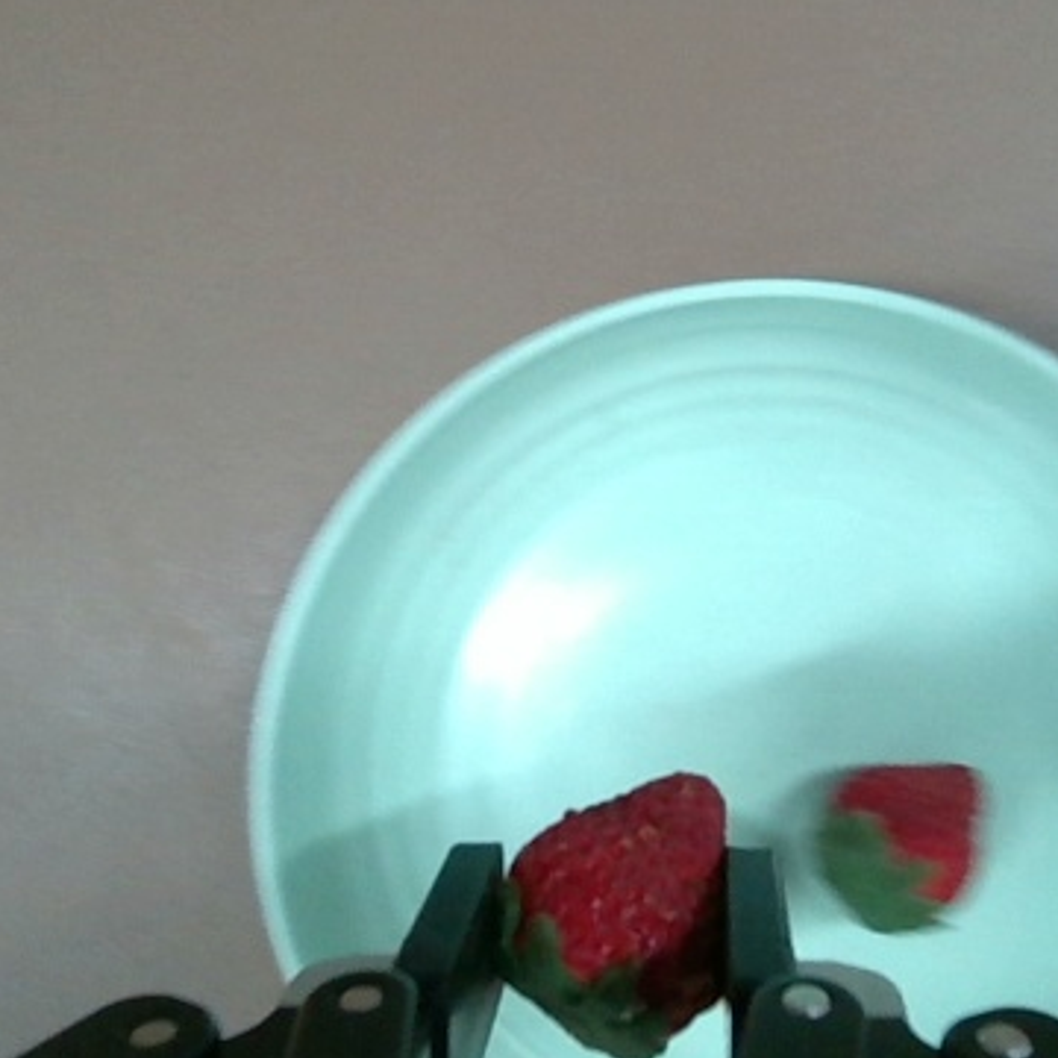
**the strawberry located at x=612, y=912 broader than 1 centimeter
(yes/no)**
yes

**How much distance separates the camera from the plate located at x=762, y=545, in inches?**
around 9.3 inches

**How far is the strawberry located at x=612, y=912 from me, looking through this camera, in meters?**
around 0.136 meters

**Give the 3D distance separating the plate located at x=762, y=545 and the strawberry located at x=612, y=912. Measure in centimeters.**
around 11.1 centimeters

